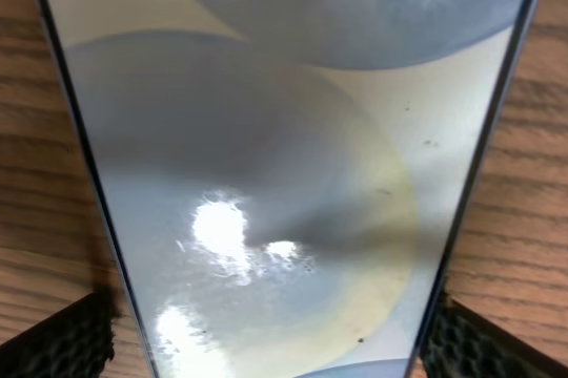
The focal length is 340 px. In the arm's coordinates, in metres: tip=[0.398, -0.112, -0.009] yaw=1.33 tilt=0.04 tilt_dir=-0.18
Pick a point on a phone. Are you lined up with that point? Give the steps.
Phone: at (284, 120)
Spot straight below the gripper: (249, 310)
Error right in the image ~ 0.006 m
Error up in the image ~ 0.054 m
Image right, in the arm's axes = (cos(yaw), sin(yaw)) = (cos(1.33), sin(1.33)) = (0.238, 0.971)
Image up, in the arm's axes = (-sin(yaw), cos(yaw)) = (-0.971, 0.238)
Move = error right * image right + error up * image up = 0.006 * (0.238, 0.971) + 0.054 * (-0.971, 0.238) = (-0.051, 0.019) m
Target = tip + move = (0.398, -0.112) + (-0.051, 0.019) = (0.347, -0.093) m
Distance to move = sqrt((-0.051)**2 + 0.019**2) = 0.054 m
Lined up (within 0.02 m)? 0.054 >= 0.02, so no
